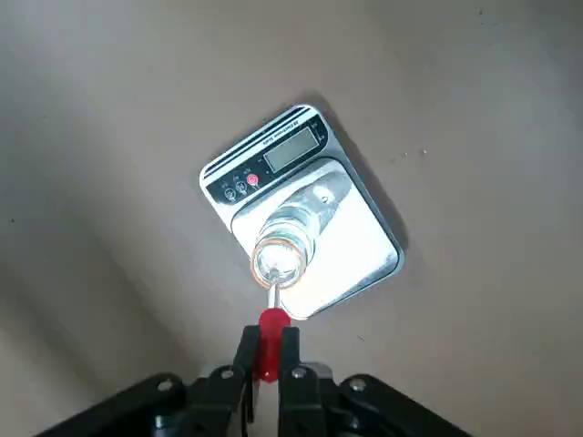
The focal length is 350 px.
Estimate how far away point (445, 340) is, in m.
0.42
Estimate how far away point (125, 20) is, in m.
0.36
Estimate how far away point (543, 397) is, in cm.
42.4
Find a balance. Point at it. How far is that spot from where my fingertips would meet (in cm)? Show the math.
Where the fingertips would meet: pixel (273, 343), depth ≈ 15.6 cm
Balance: pixel (294, 159), depth ≈ 36.1 cm
Forward = object depth − fingertip depth = 36.1 − 15.6 = 20.5 cm
Right of the fingertips ≈ 1.1 cm
Down from the fingertips ≈ -11.6 cm
Straight-line distance = √(forward² + right² + down²) = √(20.5² + 1.1² + (-11.6)²) = 23.6 cm
